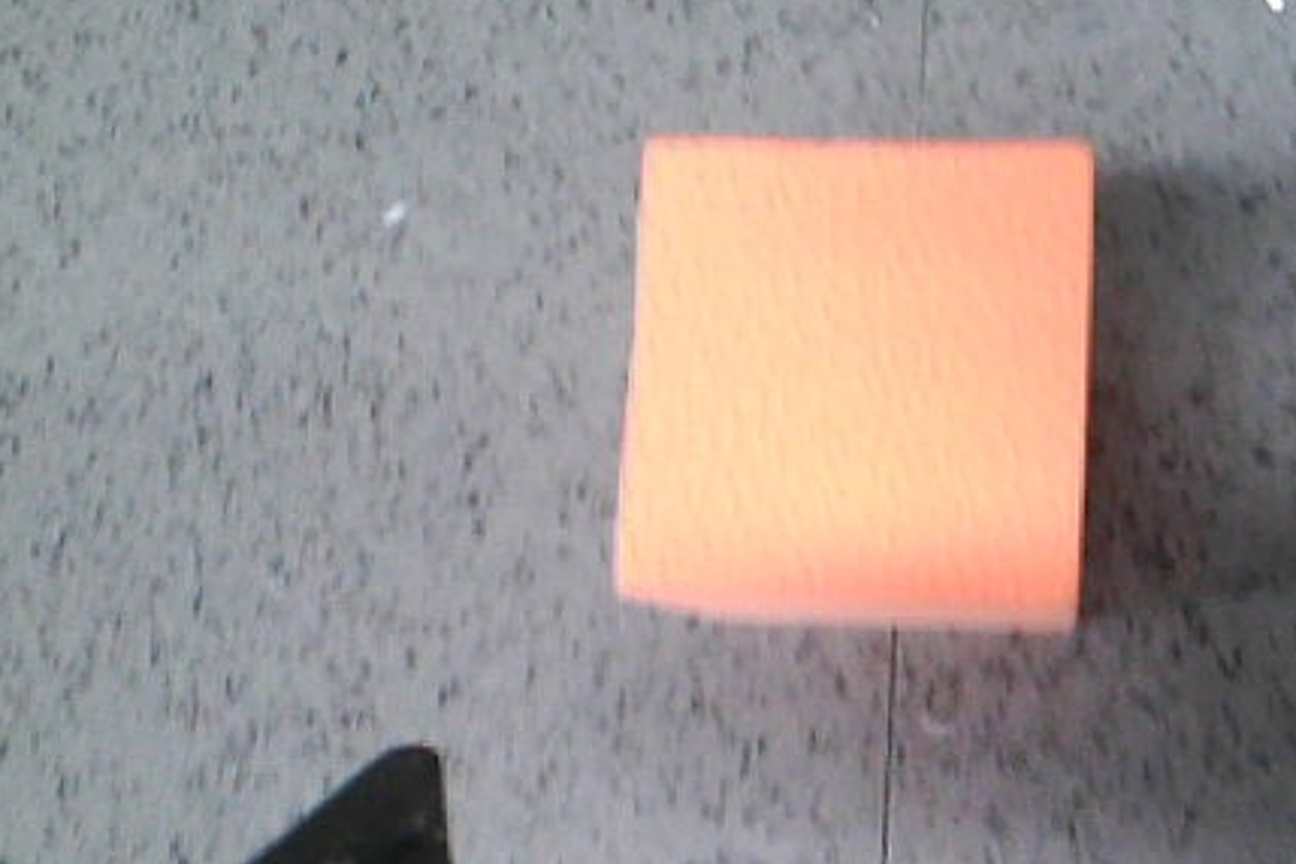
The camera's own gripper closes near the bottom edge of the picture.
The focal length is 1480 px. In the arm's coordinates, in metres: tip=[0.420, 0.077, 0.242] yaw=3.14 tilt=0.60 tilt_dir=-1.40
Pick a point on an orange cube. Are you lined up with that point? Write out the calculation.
Orange cube: pixel (859, 382)
Spot straight below the gripper: (1004, 809)
Offset right in the image ≈ -0.013 m
Offset up in the image ≈ 0.055 m
Image right, in the arm's axes = (cos(yaw), sin(yaw)) = (cos(3.14), sin(3.14)) = (-1.000, 0.002)
Image up, in the arm's axes = (-sin(yaw), cos(yaw)) = (-0.002, -1.000)
Move = offset right * image right + offset up * image up = -0.013 * (-1.000, 0.002) + 0.055 * (-0.002, -1.000) = (0.013, -0.055) m
Target = tip + move = (0.420, 0.077) + (0.013, -0.055) = (0.433, 0.022) m
Distance to move = sqrt(0.013^2 + (-0.055)^2) = 0.057 m
Lined up (within 0.02 m)? 0.057 >= 0.02, so no
